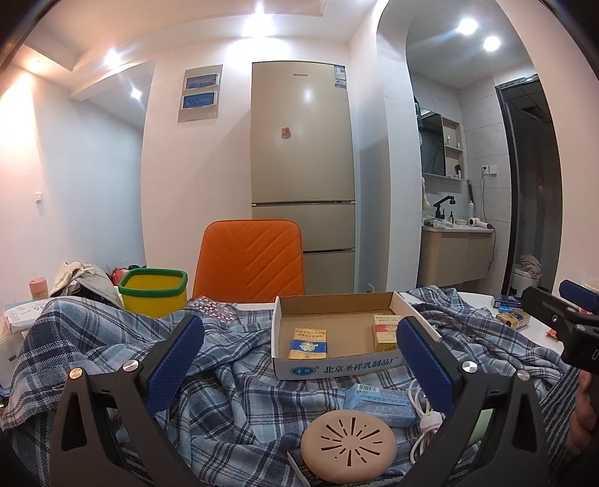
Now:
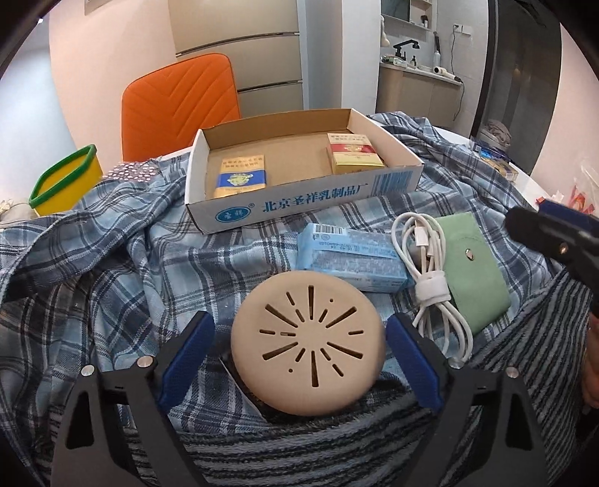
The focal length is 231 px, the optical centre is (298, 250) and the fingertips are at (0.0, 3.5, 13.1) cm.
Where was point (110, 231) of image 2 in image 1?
[205, 355]
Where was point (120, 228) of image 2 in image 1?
[215, 356]
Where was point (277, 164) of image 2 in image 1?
[334, 337]
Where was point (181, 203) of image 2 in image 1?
[258, 351]
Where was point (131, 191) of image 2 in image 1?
[217, 328]
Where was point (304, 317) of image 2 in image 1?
[347, 433]
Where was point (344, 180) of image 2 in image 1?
[382, 355]
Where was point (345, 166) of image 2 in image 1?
[384, 344]
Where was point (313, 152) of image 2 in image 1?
[361, 328]
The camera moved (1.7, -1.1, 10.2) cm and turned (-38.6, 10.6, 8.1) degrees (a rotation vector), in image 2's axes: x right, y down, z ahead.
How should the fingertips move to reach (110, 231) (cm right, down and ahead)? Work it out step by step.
Same point in image 1: (205, 355)
Lens distortion: too large to triangulate
Depth ≈ 16.4 cm
Right of the camera ≈ -17.8 cm
Down from the camera ≈ -1.8 cm
Offset = (right, down, depth) − fingertips = (-17.8, -1.8, 16.4) − (0.0, 3.5, 13.1) = (-17.8, -5.3, 3.3) cm
Would closing now pinch that exact spot? no
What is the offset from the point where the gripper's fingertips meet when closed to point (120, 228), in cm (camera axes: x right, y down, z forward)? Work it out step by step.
Same point in image 1: (215, 356)
Lens distortion: too large to triangulate
Depth ≈ 16.7 cm
Right of the camera ≈ -16.6 cm
Down from the camera ≈ -2.0 cm
Offset = (right, down, depth) − fingertips = (-16.6, -2.0, 16.7) − (0.0, 3.5, 13.1) = (-16.6, -5.5, 3.6) cm
Would closing now pinch that exact spot? no
